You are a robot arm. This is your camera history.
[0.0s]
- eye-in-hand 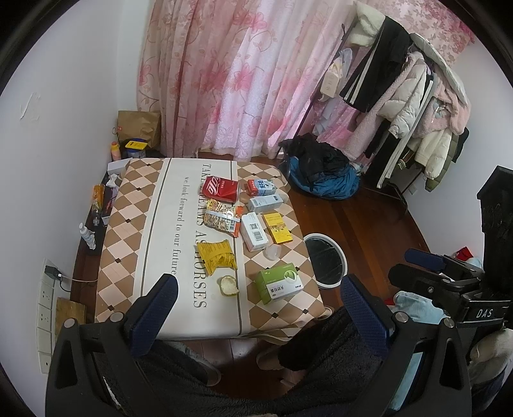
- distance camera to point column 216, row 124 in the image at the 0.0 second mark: 1.229 m
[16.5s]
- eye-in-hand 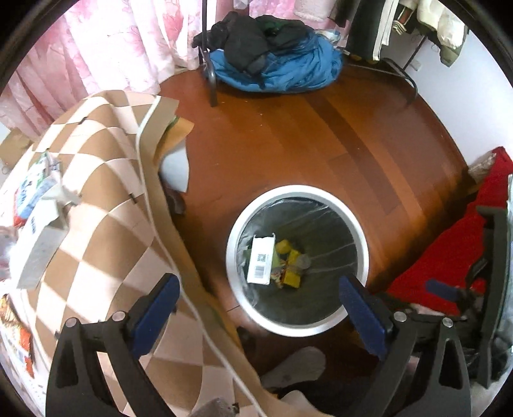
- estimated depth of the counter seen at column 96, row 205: 0.127 m
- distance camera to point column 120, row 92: 0.199 m
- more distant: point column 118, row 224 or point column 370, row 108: Point column 370, row 108
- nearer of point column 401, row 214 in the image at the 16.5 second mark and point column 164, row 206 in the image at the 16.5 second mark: Point column 164, row 206 in the image at the 16.5 second mark
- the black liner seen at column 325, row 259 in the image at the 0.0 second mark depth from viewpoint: 0.860 m
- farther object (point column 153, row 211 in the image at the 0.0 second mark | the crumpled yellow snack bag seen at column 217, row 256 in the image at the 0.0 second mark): Point column 153, row 211 in the image at the 0.0 second mark
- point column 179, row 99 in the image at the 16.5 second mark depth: 0.704 m
